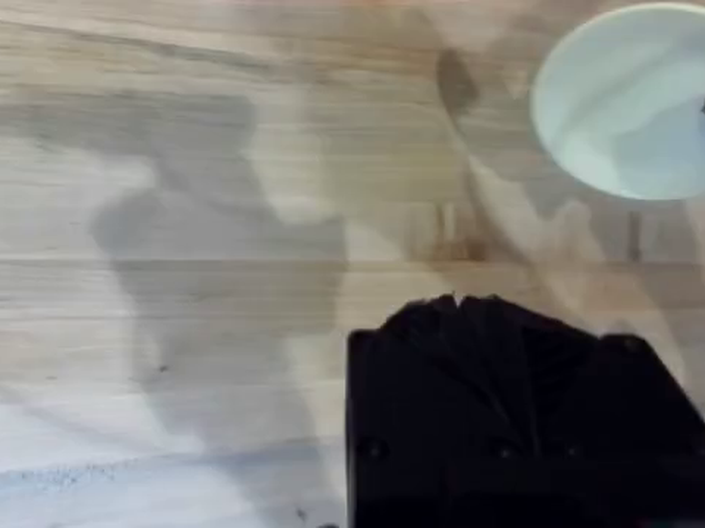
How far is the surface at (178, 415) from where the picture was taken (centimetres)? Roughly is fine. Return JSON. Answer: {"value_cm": 37}
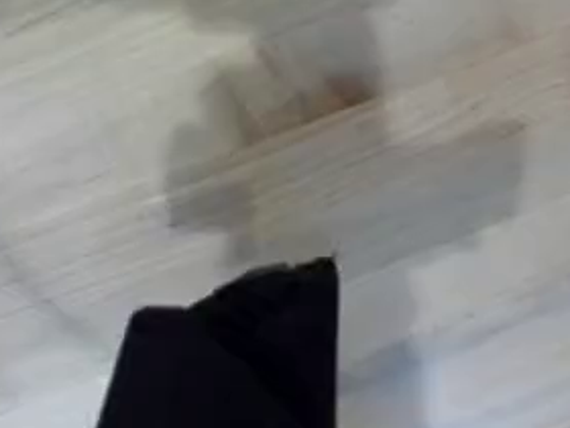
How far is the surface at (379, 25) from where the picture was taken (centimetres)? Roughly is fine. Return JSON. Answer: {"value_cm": 39}
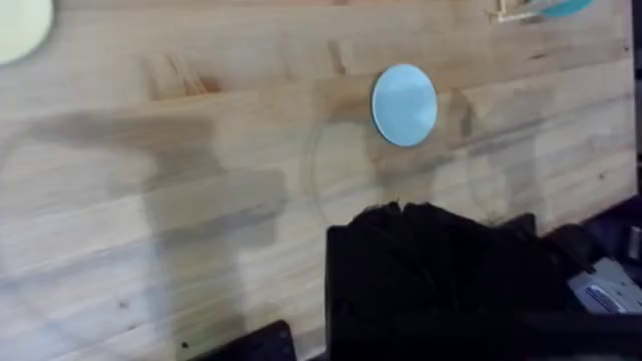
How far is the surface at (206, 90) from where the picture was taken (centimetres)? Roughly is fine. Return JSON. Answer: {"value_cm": 40}
